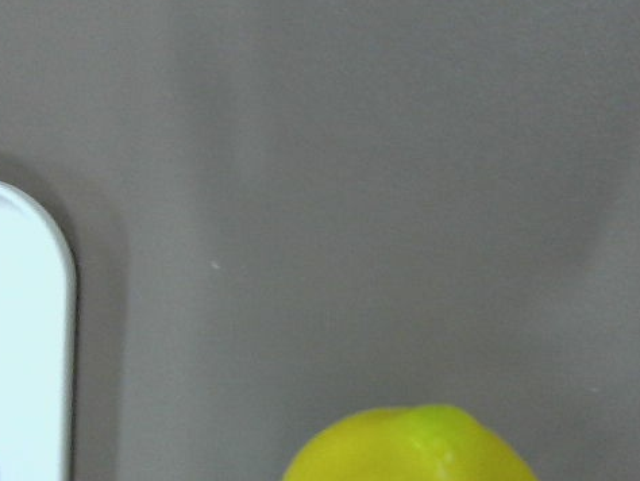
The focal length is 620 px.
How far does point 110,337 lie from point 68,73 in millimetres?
101

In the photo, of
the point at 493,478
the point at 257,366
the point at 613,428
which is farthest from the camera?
the point at 257,366

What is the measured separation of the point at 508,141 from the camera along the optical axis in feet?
0.655

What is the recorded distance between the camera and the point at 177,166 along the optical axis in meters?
0.230

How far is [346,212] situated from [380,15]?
0.065m

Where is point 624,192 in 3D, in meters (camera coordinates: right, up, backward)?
(0.096, 0.015, -0.194)

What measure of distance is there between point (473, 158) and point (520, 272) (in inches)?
1.63

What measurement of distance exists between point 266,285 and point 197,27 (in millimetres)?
92

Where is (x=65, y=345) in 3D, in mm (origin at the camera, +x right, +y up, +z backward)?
(-100, -41, -250)

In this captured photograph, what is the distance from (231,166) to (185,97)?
0.028 m

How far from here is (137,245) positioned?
0.788 feet

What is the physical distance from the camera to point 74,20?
0.228 metres

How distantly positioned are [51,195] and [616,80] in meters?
0.203

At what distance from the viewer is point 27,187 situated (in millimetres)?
246

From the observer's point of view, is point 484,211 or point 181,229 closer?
point 484,211

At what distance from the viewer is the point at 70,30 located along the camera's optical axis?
9.01 inches

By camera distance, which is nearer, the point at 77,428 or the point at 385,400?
the point at 385,400

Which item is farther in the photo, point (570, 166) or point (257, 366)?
point (257, 366)

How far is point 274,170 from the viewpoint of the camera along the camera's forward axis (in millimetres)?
221

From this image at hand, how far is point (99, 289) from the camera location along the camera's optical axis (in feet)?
0.814

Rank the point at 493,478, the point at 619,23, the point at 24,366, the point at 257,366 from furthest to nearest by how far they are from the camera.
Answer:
1. the point at 24,366
2. the point at 257,366
3. the point at 619,23
4. the point at 493,478

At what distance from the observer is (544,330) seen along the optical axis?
0.686ft

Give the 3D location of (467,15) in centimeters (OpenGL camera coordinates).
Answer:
(4.6, 7.0, -19.5)
